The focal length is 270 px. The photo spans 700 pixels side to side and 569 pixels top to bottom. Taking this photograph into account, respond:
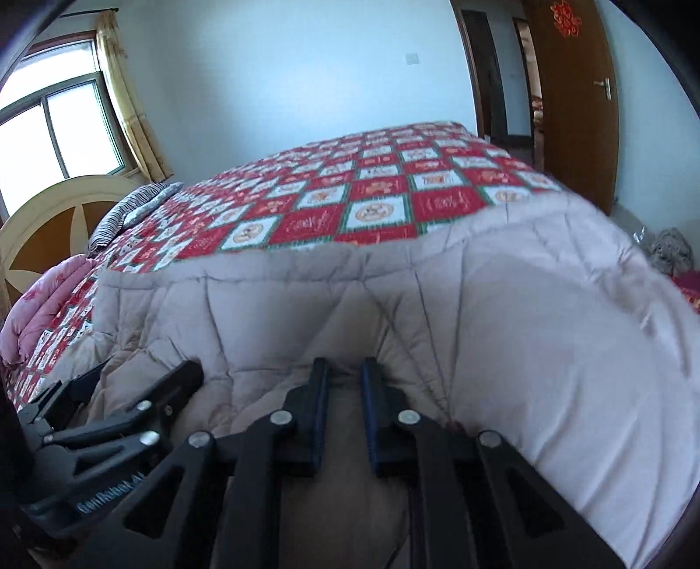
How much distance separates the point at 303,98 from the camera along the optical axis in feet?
5.14

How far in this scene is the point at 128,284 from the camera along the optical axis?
0.18m

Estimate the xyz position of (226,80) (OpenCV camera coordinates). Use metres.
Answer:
(-0.903, -1.701, 1.429)

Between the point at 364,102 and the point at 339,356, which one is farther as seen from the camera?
the point at 364,102

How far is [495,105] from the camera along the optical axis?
93.36 inches

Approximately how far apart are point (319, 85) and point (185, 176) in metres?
1.39

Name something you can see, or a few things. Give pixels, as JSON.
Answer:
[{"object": "floor", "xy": [624, 219]}]

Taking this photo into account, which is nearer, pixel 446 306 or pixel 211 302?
pixel 446 306

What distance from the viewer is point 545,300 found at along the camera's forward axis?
98 millimetres

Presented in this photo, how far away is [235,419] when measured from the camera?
0.346ft

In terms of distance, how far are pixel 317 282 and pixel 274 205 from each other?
1.181ft

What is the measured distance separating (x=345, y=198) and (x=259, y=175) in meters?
0.52

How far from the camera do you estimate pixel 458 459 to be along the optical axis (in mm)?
60

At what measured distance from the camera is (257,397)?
0.379 ft

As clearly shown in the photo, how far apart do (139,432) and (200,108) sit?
2.45 m

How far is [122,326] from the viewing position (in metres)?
0.17

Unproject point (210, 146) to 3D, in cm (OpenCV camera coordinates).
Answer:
(-110.8, -127.7, 179.8)
